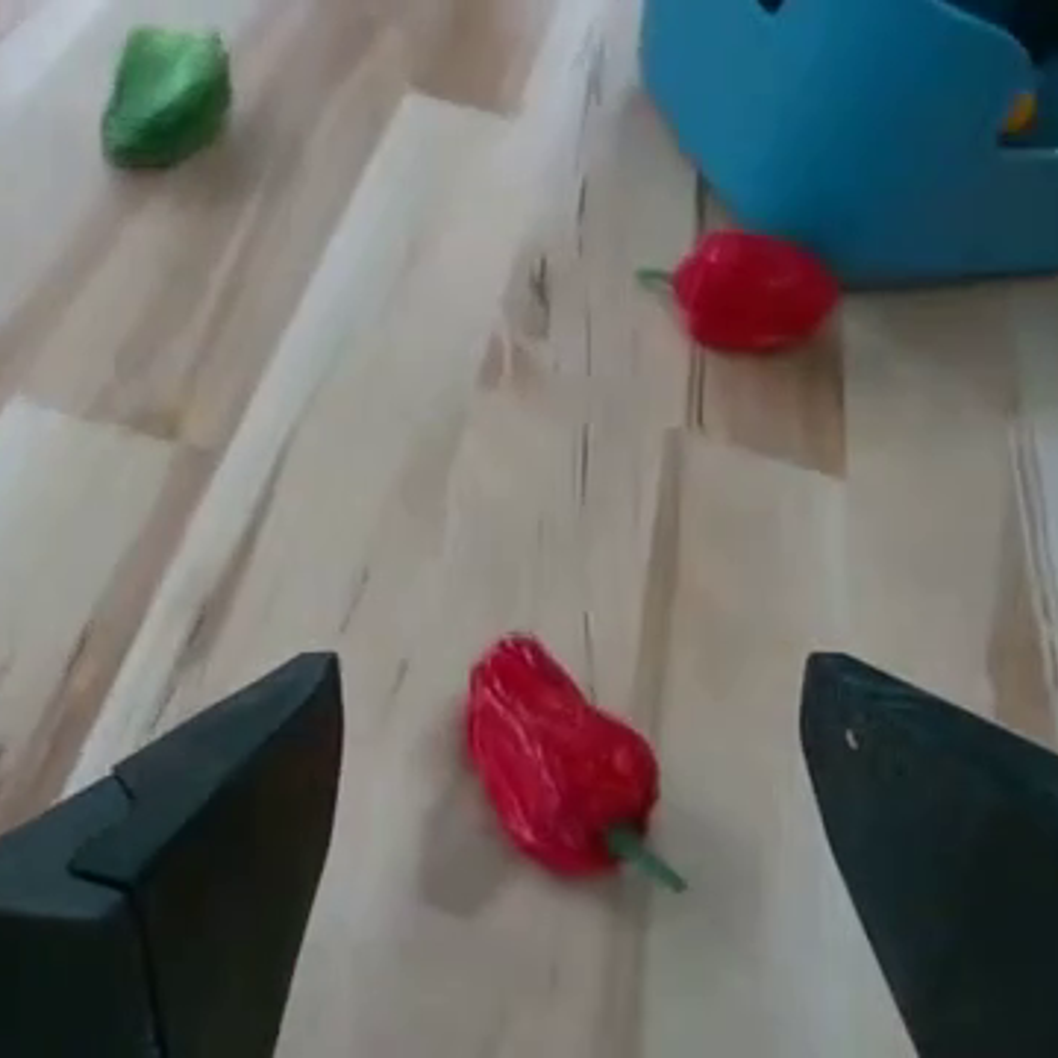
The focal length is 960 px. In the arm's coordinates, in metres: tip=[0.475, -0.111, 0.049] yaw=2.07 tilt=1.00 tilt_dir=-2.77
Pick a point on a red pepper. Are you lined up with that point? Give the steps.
Red pepper: pixel (556, 762)
Where the gripper would land if it went straight down: (493, 859)
Gap right in the picture ≈ 0.007 m
Gap up in the picture ≈ 0.010 m
Picture right, in the arm's axes = (cos(yaw), sin(yaw)) = (cos(2.07), sin(2.07)) = (-0.479, 0.878)
Picture up, in the arm's axes = (-sin(yaw), cos(yaw)) = (-0.878, -0.479)
Move = gap right × picture right + gap up × picture up = 0.007 × (-0.479, 0.878) + 0.010 × (-0.878, -0.479) = (-0.012, 0.001) m
New position = tip + move = (0.475, -0.111) + (-0.012, 0.001) = (0.463, -0.110) m
Distance to move = √((-0.012)² + 0.001²) = 0.012 m
Lined up (within 0.02 m)? 0.012 < 0.02, so yes
